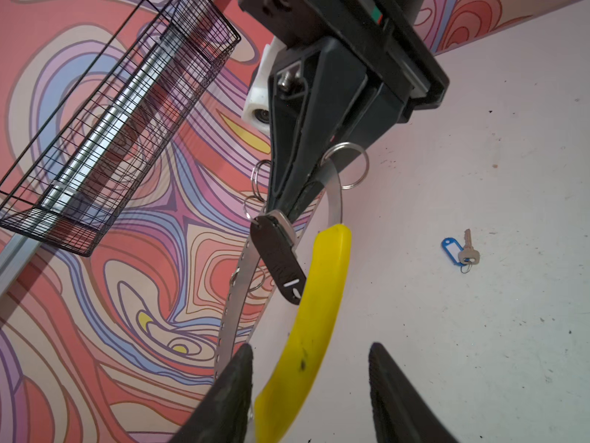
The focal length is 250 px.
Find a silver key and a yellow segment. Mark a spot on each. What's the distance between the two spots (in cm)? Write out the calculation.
Silver key: at (469, 256), depth ≈ 35.8 cm
Yellow segment: at (283, 395), depth ≈ 8.7 cm
Gap in the image plane ≈ 24.0 cm
Depth gap = 35.8 - 8.7 = 27.1 cm
Distance = √(gap in the image plane² + depth gap²) = √(24.0² + 27.1²) = 36.2 cm
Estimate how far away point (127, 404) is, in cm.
52.8
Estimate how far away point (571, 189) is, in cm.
31.3
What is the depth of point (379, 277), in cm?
44.6
